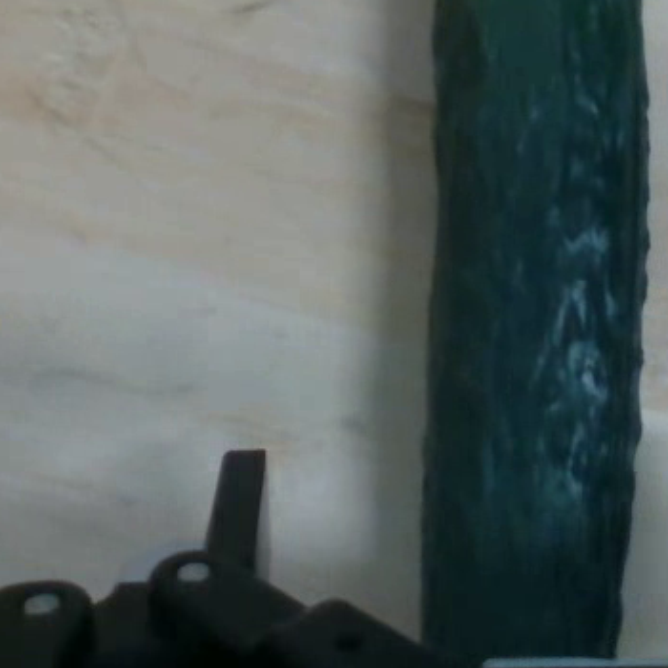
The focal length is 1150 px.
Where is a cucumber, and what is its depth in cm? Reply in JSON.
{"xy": [541, 283], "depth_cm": 19.6}
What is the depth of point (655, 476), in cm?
22.8
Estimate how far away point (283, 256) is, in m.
0.230
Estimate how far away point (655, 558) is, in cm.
22.6
